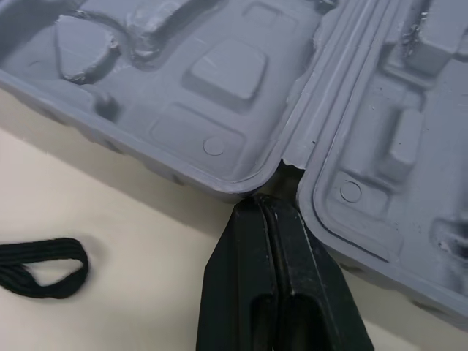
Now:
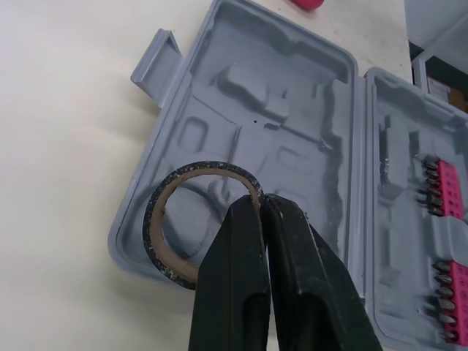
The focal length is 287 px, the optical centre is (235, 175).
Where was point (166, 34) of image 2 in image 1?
out of view
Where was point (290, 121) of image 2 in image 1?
out of view
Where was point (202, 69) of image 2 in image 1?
out of view
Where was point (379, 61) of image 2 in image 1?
out of view
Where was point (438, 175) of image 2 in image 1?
out of view
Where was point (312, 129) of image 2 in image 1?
out of view
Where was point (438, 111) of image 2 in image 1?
out of view
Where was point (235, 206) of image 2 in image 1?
on the gripper
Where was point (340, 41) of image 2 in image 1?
out of view
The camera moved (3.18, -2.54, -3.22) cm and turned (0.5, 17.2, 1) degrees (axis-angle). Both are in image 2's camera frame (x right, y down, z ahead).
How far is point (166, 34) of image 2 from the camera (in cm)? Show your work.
Same point in image 1: out of view, so can't triangulate
Depth ≈ 14.7 cm
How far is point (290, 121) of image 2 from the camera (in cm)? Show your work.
Same point in image 1: out of view, so can't triangulate
Depth ≈ 19.1 cm
